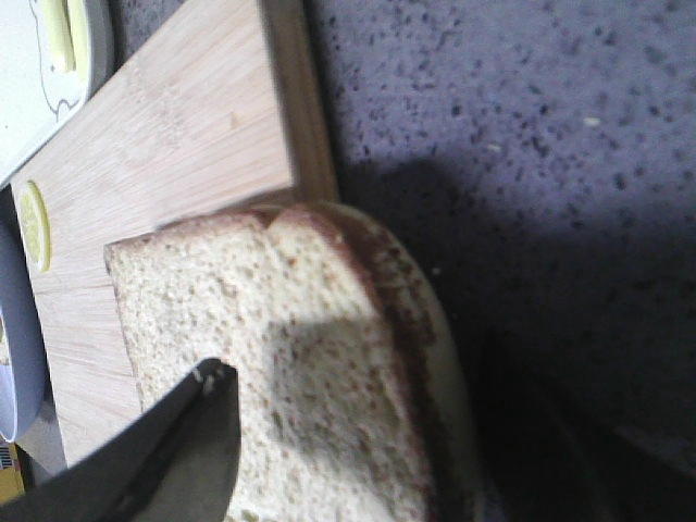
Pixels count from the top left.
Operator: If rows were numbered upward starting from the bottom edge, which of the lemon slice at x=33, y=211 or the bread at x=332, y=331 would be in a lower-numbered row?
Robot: the bread
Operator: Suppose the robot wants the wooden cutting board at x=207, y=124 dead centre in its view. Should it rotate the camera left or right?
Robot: left
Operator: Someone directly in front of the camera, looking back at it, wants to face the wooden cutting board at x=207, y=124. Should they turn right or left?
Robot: right
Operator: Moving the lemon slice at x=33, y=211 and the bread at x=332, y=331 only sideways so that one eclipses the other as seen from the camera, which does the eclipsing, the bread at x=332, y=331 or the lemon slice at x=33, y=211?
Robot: the bread
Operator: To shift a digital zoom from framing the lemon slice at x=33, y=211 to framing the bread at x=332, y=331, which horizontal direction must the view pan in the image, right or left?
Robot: right
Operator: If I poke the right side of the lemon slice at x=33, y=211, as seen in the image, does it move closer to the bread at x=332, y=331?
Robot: no
